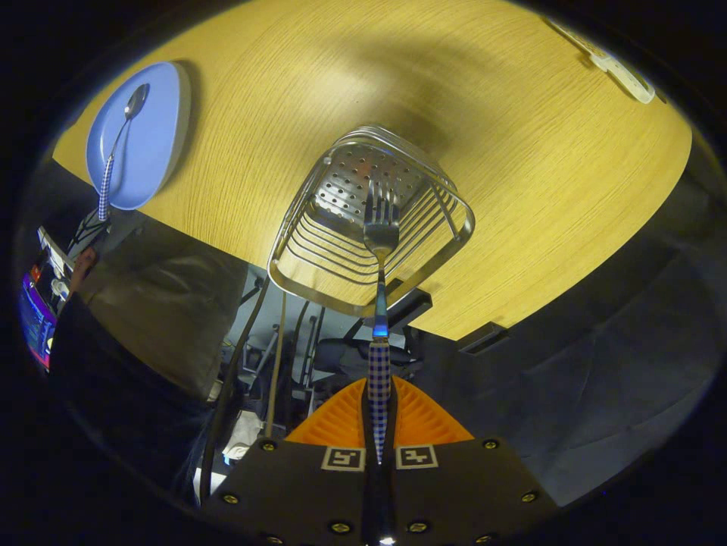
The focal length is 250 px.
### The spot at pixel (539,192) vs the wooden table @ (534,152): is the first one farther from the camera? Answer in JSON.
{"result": true}

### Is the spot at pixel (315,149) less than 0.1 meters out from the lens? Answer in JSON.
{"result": false}

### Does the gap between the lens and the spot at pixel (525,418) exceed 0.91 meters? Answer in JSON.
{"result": false}

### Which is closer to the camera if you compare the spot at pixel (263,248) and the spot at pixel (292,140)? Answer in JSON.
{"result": "spot at pixel (292,140)"}

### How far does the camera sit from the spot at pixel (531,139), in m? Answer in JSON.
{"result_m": 0.143}

